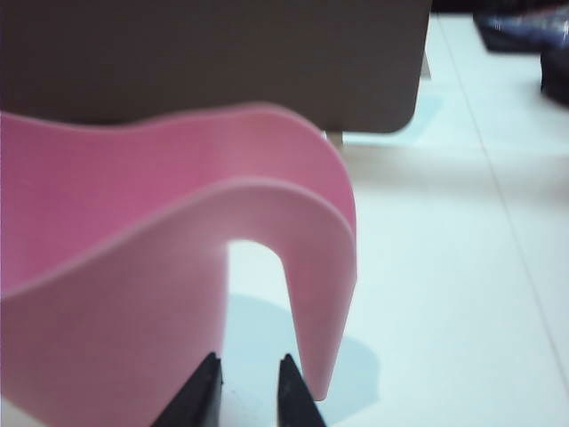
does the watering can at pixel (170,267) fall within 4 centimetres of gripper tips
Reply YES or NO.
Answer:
NO.
